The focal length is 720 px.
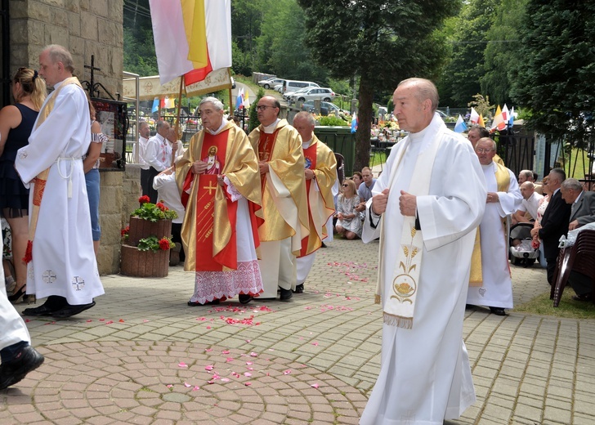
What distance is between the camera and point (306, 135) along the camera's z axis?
8.82m

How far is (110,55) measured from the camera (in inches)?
339

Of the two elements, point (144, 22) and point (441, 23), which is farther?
point (144, 22)

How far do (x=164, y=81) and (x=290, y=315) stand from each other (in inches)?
129

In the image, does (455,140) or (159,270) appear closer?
(455,140)

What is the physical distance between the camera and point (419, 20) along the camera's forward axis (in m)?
24.0

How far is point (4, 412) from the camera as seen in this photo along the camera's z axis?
3.83m

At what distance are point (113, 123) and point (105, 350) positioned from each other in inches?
168

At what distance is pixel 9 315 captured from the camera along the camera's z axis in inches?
157

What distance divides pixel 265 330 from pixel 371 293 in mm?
2941

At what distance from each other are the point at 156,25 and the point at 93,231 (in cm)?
266

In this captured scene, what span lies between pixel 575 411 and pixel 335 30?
66.9ft

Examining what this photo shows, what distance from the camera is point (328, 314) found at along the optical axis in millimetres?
6953

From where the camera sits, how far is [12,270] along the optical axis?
6.91 m

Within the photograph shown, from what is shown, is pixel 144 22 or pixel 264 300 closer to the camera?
pixel 264 300

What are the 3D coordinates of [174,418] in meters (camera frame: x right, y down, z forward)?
(-0.67, 1.12, 3.93)

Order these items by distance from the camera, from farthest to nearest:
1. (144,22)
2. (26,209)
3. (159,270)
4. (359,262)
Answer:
(144,22), (359,262), (159,270), (26,209)

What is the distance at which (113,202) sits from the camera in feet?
28.8

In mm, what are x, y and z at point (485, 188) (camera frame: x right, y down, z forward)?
(1059, -135, 4062)

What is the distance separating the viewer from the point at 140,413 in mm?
3971

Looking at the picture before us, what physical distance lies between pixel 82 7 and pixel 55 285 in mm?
3803

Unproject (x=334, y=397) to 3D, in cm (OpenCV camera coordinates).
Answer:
(23, 115, 447)

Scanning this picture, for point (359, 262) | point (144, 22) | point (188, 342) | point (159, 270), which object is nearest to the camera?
point (188, 342)
